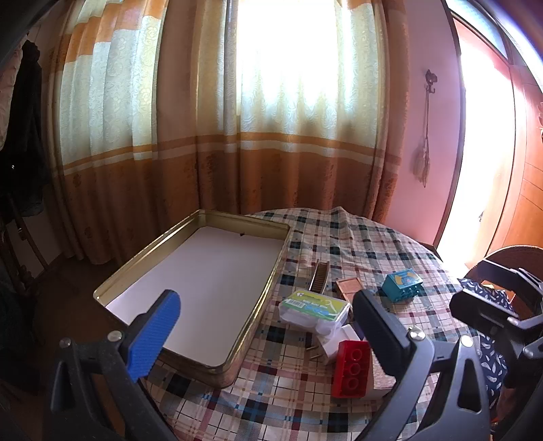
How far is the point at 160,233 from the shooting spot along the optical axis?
0.917 metres

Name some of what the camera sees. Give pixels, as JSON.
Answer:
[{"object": "gold tin tray", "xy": [272, 271]}]

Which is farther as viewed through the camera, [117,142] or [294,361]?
[117,142]

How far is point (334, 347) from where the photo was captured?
0.648 feet

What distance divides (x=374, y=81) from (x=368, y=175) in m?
0.373

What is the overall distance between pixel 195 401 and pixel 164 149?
734mm

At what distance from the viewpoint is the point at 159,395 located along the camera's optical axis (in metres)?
0.142

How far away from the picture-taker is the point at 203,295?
0.891 ft

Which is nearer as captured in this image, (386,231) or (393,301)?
(393,301)

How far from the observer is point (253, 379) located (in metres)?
0.177

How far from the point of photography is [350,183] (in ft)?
2.492

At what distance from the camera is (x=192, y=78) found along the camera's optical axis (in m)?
0.570

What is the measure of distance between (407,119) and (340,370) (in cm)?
79.1

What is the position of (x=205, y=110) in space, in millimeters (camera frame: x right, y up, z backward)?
(-226, 461, -664)

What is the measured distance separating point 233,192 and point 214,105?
35.4 cm

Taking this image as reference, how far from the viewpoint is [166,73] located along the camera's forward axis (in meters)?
0.510

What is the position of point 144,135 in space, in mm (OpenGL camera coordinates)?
(-511, 408, -695)

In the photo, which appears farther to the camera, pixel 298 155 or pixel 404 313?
pixel 298 155
